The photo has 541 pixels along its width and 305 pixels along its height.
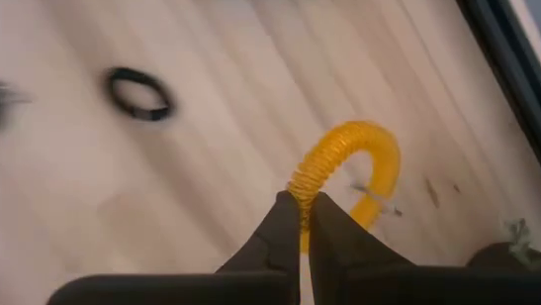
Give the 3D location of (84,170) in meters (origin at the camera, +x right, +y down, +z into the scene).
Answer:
(-0.164, 0.016, 0.279)

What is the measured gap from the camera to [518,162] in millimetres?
262

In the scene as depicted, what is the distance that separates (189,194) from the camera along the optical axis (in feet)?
0.912

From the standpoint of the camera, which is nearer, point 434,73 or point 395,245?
point 434,73

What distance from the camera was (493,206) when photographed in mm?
268

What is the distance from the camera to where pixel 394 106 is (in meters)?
0.259

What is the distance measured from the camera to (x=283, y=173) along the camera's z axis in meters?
0.271

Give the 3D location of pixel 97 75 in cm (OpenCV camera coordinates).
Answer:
(-14.6, -6.5, 26.6)

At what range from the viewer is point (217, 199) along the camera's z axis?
0.910 feet

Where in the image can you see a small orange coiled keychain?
(344, 170)

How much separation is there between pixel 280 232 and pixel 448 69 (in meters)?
0.241

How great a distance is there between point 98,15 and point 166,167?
13.7cm

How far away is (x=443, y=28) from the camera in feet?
0.815

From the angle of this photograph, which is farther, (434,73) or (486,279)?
(434,73)

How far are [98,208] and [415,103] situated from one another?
287mm

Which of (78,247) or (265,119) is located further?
(78,247)

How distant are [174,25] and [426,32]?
200 mm

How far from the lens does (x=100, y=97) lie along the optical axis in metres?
0.269
